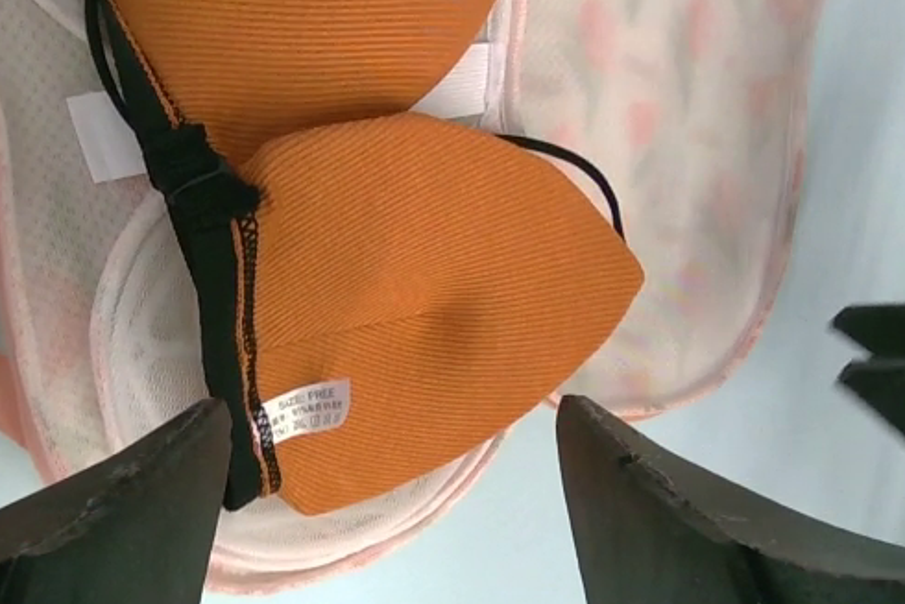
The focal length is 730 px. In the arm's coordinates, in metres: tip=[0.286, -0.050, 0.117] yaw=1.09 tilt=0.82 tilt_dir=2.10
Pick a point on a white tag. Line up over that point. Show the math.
White tag: at (305, 410)
Spot straight below the gripper: (297, 341)
Gap right in the picture ≈ 0.003 m
Gap up in the picture ≈ -0.020 m
Picture right, in the arm's axes = (cos(yaw), sin(yaw)) = (cos(1.09), sin(1.09)) = (0.462, 0.887)
Picture up, in the arm's axes = (-sin(yaw), cos(yaw)) = (-0.887, 0.462)
Move = gap right × picture right + gap up × picture up = 0.003 × (0.462, 0.887) + (-0.020) × (-0.887, 0.462) = (0.019, -0.007) m
Goal = tip + move = (0.286, -0.050) + (0.019, -0.007) = (0.305, -0.057) m
Distance to move = √(0.019² + (-0.007)²) = 0.02025 m
Lined up to begin with (within 0.02 m)? 0.02025 ≥ 0.02, so no
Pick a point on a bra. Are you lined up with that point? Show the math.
Bra: at (394, 287)
Spot straight below the gripper: (297, 341)
Gap right in the picture ≈ 0.028 m
Gap up in the picture ≈ 0.013 m
Picture right, in the arm's axes = (cos(yaw), sin(yaw)) = (cos(1.09), sin(1.09)) = (0.462, 0.887)
Picture up, in the arm's axes = (-sin(yaw), cos(yaw)) = (-0.887, 0.462)
Move = gap right × picture right + gap up × picture up = 0.028 × (0.462, 0.887) + 0.013 × (-0.887, 0.462) = (0.001, 0.031) m
Goal = tip + move = (0.286, -0.050) + (0.001, 0.031) = (0.287, -0.019) m
Distance to move = √(0.001² + 0.031²) = 0.031 m
Lined up (within 0.02 m)? 0.031 ≥ 0.02, so no
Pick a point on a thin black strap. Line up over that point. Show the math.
Thin black strap: at (200, 231)
Spot straight below the gripper: (297, 341)
Gap right in the picture ≈ -0.022 m
Gap up in the picture ≈ 0.030 m
Picture right, in the arm's axes = (cos(yaw), sin(yaw)) = (cos(1.09), sin(1.09)) = (0.462, 0.887)
Picture up, in the arm's axes = (-sin(yaw), cos(yaw)) = (-0.887, 0.462)
Move = gap right × picture right + gap up × picture up = -0.022 × (0.462, 0.887) + 0.030 × (-0.887, 0.462) = (-0.037, -0.006) m
Goal = tip + move = (0.286, -0.050) + (-0.037, -0.006) = (0.249, -0.056) m
Distance to move = √((-0.037)² + (-0.006)²) = 0.037 m
Lined up to begin with (within 0.02 m)? 0.037 ≥ 0.02, so no
